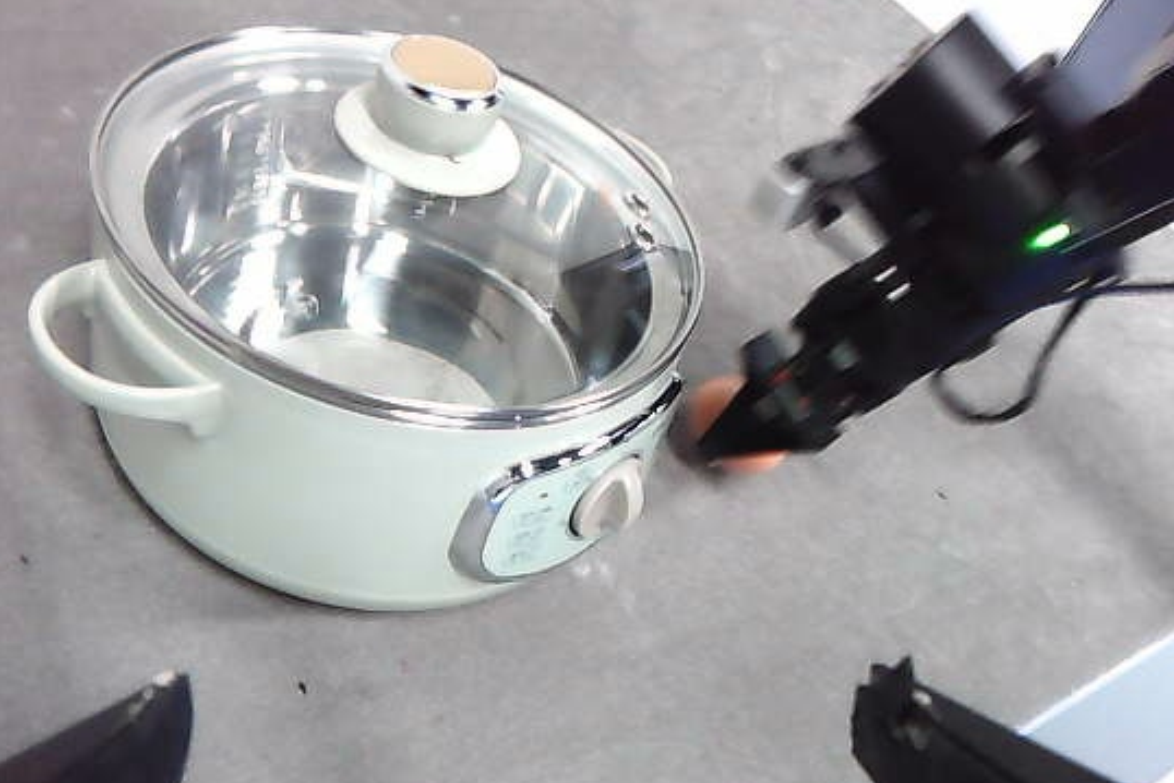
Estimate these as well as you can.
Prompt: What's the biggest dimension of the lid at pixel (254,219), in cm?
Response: 23.8 cm, roughly.

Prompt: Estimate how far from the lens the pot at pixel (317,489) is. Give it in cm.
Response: Roughly 35.0 cm from the viewpoint.

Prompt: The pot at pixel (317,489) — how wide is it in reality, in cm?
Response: That'd be about 22.1 cm.

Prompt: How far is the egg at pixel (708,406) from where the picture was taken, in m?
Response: Approximately 0.530 m.

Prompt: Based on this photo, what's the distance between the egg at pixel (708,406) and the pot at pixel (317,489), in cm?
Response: Just about 25.3 cm.

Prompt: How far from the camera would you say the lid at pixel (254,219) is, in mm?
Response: The depth is 450 mm.

